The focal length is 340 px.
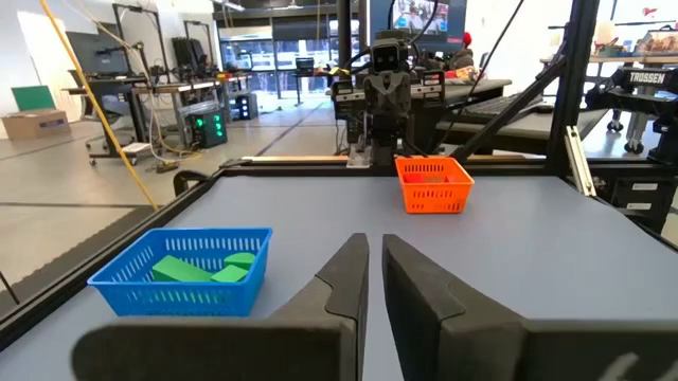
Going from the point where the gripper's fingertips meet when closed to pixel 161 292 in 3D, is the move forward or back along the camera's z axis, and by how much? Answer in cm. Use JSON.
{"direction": "forward", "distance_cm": 20.6}

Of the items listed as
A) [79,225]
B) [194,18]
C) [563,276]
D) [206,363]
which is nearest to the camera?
[206,363]

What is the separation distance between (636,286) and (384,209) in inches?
13.31

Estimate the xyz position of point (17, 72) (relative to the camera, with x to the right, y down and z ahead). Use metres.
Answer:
(-4.539, -1.701, 4.762)

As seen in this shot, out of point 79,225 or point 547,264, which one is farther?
point 79,225

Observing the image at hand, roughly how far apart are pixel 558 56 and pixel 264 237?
2.133 feet

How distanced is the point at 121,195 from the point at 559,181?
11.742ft

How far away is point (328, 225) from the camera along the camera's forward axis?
537mm

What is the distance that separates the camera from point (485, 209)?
1.874 feet

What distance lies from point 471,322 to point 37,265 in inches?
111.46

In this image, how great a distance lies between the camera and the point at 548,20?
4.198 metres

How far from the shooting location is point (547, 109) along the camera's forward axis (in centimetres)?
104.2

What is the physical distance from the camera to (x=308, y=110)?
5740mm

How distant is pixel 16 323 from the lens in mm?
329

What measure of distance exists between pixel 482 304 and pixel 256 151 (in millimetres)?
4249

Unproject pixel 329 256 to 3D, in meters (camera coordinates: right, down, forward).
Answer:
(-0.016, 0.083, 0.452)

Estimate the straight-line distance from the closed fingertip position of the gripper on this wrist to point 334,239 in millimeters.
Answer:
386

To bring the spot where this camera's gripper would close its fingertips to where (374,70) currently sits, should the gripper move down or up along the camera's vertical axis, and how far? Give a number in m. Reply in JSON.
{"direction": "up", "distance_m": 0.227}

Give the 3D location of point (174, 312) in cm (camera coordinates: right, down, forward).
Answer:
(-16.1, 11.4, 32.8)

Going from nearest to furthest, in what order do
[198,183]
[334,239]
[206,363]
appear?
1. [206,363]
2. [334,239]
3. [198,183]

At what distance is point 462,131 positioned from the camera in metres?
0.931

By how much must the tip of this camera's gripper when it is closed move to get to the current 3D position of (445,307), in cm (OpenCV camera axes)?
(0.9, 0.2, -4.7)

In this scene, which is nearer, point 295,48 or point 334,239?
point 334,239

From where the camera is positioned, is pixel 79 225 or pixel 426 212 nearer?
pixel 426 212

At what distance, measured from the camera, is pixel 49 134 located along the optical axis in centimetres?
516.9

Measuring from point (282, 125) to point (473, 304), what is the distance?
18.184 feet

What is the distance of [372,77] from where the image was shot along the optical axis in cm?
55.5
